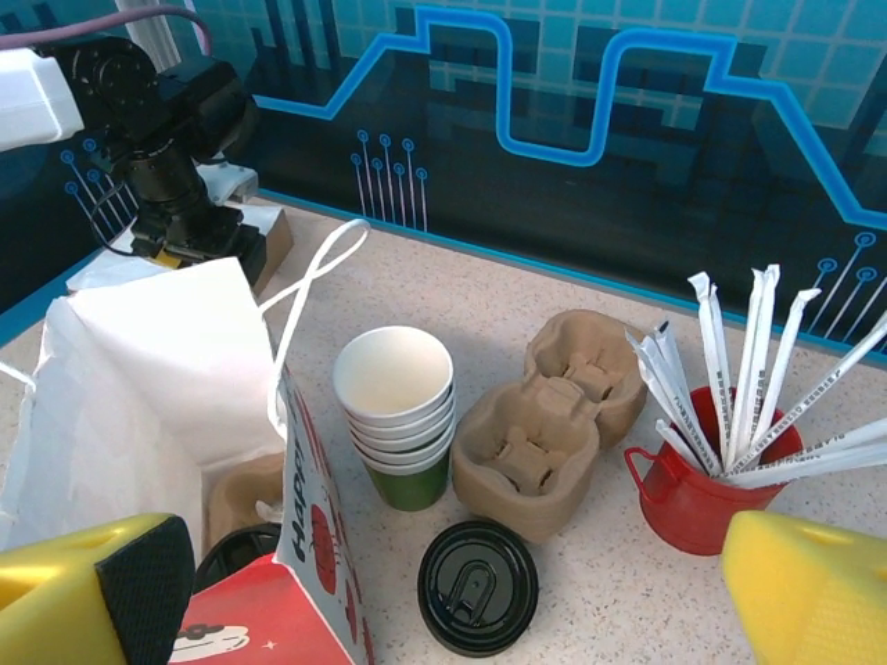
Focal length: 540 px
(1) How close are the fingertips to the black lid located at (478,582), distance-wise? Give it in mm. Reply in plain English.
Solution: My estimate: 354 mm.
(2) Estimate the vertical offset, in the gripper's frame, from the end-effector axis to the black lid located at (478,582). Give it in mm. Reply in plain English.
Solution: It's 277 mm down in the gripper's frame.
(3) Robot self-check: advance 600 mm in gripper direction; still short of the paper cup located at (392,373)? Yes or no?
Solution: no
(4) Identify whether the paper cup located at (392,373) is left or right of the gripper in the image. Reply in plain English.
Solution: The answer is left.
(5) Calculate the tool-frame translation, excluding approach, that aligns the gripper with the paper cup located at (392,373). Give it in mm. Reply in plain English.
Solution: It's 43 mm left and 137 mm down in the gripper's frame.
